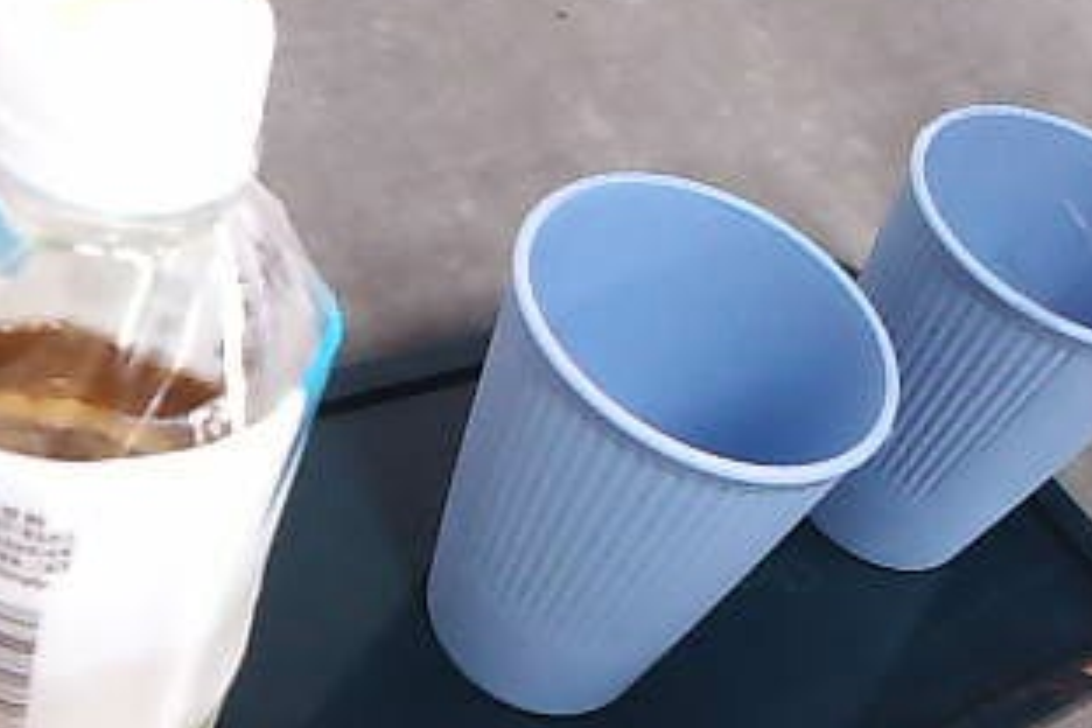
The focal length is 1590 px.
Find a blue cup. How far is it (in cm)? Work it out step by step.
Position in the image: (691, 369)
Edges: (428, 598), (801, 235)
Span in pixels = sqrt((801 - 428)^2 + (598 - 235)^2) = 520 px
True span: about 11.9 cm
Distance = focal length * true span / span in pixels = 1590 * 11.9 / 520 = 36.4 cm
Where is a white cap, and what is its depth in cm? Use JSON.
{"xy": [124, 36], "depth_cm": 15.8}
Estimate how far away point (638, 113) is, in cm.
55.3
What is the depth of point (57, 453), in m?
0.177
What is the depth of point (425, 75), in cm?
52.8
